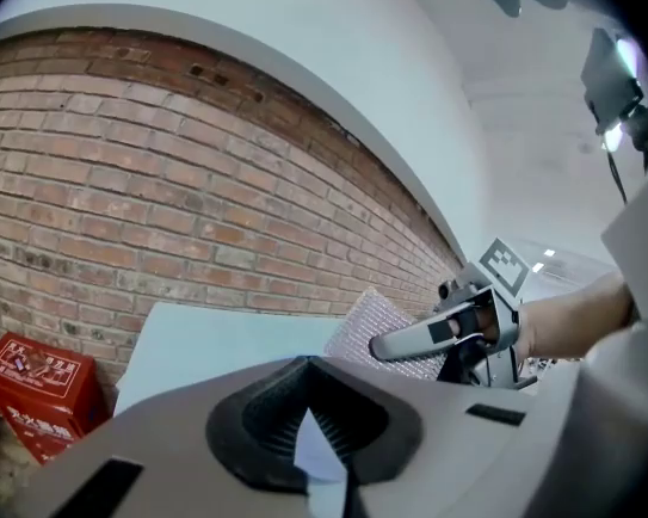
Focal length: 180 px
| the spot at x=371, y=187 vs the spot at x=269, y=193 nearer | the spot at x=269, y=193 |
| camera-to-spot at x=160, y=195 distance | 32 centimetres |
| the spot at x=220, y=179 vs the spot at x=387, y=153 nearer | the spot at x=220, y=179 |
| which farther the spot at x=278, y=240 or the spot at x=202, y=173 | the spot at x=278, y=240 |
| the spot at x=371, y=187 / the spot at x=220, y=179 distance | 59 centimetres |
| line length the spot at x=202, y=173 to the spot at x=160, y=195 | 12 centimetres |
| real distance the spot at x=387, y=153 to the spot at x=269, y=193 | 46 centimetres |
